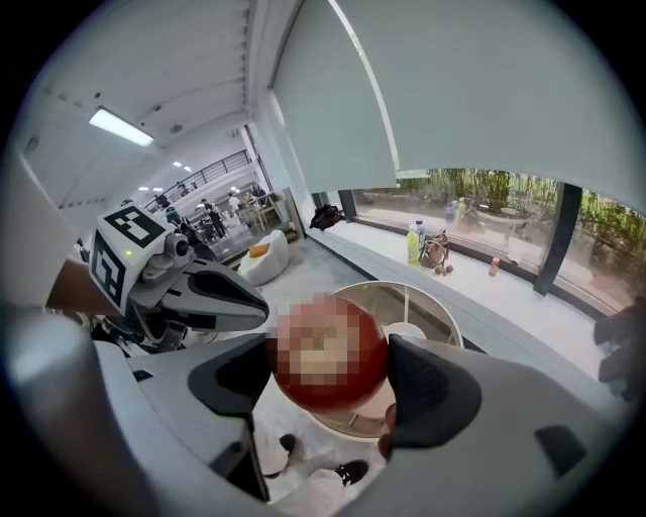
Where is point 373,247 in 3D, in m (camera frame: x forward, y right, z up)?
(1.160, 0.391, 0.087)

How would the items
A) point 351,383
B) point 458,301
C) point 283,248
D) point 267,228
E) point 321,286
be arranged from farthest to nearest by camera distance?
point 267,228 > point 283,248 > point 321,286 > point 458,301 > point 351,383

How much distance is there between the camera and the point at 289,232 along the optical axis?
11.013 feet

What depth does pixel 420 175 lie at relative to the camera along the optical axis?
90.2 centimetres

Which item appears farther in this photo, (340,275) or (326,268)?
(326,268)

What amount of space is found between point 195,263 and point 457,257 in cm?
113.5

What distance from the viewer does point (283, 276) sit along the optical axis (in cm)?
209.3

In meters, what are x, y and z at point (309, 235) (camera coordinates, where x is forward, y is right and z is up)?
(2.923, -0.286, 0.450)

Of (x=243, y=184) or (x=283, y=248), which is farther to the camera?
(x=243, y=184)

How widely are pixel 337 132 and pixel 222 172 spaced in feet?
28.588

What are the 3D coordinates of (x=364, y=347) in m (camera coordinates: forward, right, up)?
(0.071, 0.021, -0.046)

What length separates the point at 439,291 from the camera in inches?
27.32

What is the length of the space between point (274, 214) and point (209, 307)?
14.624 ft

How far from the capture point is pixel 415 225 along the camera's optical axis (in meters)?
0.811

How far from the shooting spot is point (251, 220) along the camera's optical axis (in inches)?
189.33

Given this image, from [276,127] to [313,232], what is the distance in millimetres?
1813

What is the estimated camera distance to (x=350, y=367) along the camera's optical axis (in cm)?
6.5

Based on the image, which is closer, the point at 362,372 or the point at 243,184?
the point at 362,372

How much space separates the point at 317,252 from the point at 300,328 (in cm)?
228.6

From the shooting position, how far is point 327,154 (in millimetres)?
1414

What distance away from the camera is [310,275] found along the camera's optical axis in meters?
1.904

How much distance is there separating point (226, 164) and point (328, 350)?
387.44 inches

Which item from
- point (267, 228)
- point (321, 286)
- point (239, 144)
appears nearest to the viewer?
point (321, 286)
